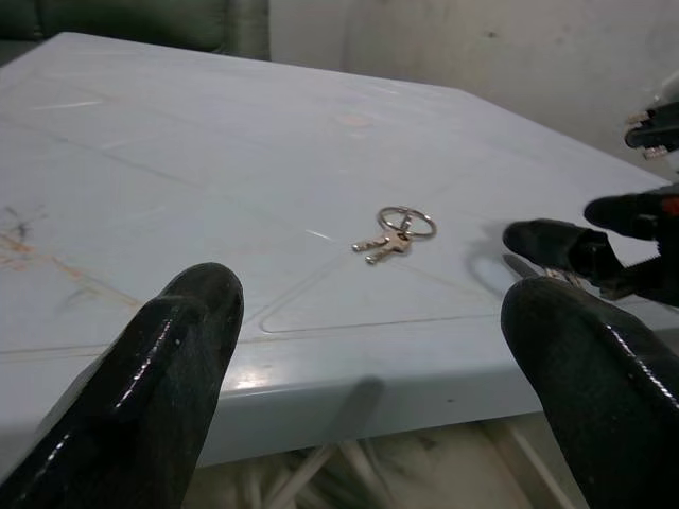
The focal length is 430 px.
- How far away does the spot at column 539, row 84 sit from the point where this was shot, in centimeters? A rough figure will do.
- 88 centimeters
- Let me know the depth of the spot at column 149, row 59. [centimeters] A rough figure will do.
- 63 centimeters
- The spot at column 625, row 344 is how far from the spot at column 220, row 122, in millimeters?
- 429 millimeters
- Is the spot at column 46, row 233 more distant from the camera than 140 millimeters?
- yep
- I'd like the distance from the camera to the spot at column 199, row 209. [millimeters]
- 274 millimeters
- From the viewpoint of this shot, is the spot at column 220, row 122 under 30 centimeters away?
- nope
